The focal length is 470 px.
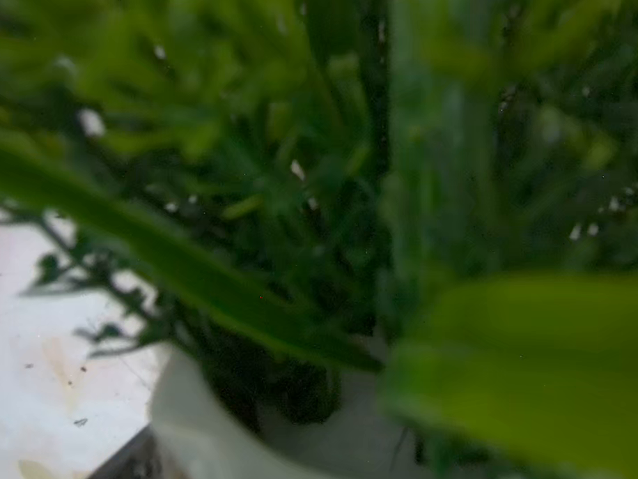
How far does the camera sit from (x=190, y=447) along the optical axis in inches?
3.03

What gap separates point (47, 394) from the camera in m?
0.180

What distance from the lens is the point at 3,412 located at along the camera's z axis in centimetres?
18.7

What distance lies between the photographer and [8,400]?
0.184m

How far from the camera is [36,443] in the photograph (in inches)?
7.56

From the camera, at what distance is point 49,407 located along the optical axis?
0.599 feet

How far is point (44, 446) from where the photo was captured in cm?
19.3

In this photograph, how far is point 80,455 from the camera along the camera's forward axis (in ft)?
0.631
